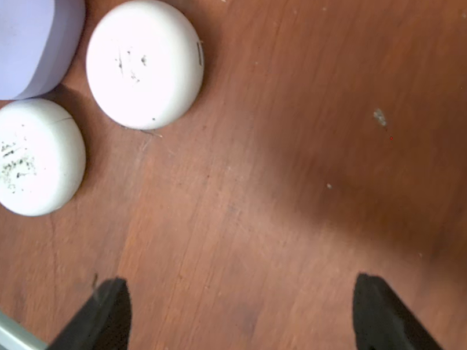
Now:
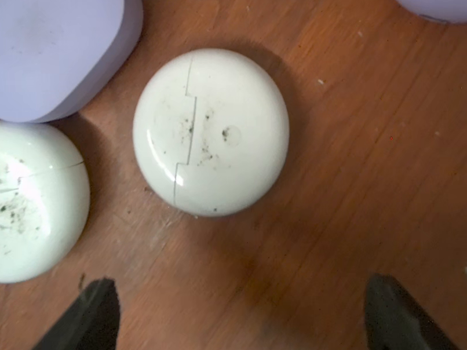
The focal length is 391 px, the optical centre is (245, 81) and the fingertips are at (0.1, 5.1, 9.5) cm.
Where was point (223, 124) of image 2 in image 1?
[140, 54]
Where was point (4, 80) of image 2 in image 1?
out of view
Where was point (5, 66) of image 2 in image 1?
out of view
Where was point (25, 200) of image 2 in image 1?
[32, 151]
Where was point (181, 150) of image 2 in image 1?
[120, 83]
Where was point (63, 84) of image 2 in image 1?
[30, 62]
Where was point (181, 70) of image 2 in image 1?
[104, 25]
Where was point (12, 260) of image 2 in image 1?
[39, 195]
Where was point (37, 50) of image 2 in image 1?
[7, 43]
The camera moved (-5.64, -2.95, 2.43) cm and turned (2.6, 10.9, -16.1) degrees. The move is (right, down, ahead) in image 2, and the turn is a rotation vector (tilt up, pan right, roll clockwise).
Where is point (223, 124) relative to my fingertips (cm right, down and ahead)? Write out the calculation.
Same point in image 1: (140, 54)
Lens distortion: small
Corrected for the turn = (140, 54) rotated by (-2.6, -10.9, 16.1) degrees = (67, 30)
Parallax in x = 67 - 223 = -156 px
Pixels from centre = 67 - 245 = -178 px
Depth = (focal length · move right - pixels from centre · move ahead) / parallax = (391 · (-5.64) - (-178) · 2.43) / (-156) = (-2205.24 - (-432.54)) / (-156) = -1772.7 / (-156) = 11.4 cm
Right of the camera = (x - centre x) · depth / focal length = (223 - 245) · 11.4 / 391 = -0.6 cm
Down from the camera = (y - centre y) · depth / focal length = (124 - 81) · 11.4 / 391 = 1.3 cm
Offset = (right, down, depth) - fingertips = (-0.6, 1.3, 11.4) - (0.1, 5.1, 9.5) = (-0.7, -3.8, 1.9) cm
Would closing now pinch that exact spot? no
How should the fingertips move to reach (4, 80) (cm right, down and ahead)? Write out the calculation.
Same point in image 1: out of view, so can't triangulate
Estimated depth ≈ 11.8 cm
Right of the camera = (x - centre x) · depth / focal length = (4 - 245) · 11.8 / 391 = -7.3 cm
Down from the camera = (y - centre y) · depth / focal length = (80 - 81) · 11.8 / 391 = 0.0 cm
Offset = (right, down, depth) - fingertips = (-7.3, 0.0, 11.8) - (0.1, 5.1, 9.5) = (-7.4, -5.1, 2.3) cm
Would closing now pinch that exact spot? no
